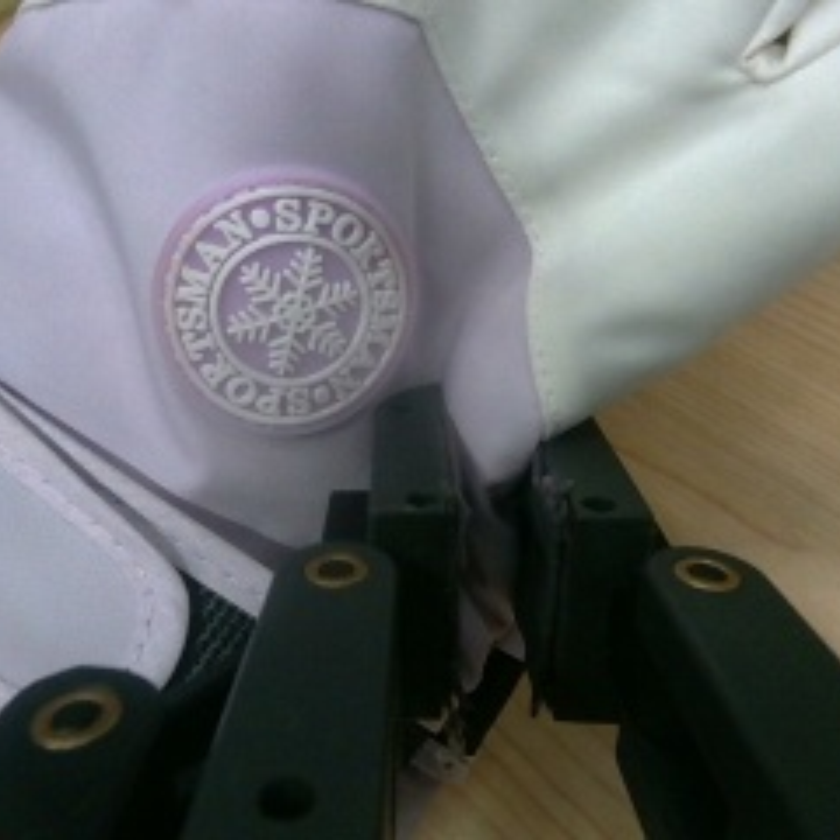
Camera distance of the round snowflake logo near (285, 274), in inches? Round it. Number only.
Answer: 4
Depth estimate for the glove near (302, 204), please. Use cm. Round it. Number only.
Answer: 9
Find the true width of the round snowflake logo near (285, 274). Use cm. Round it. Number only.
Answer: 3
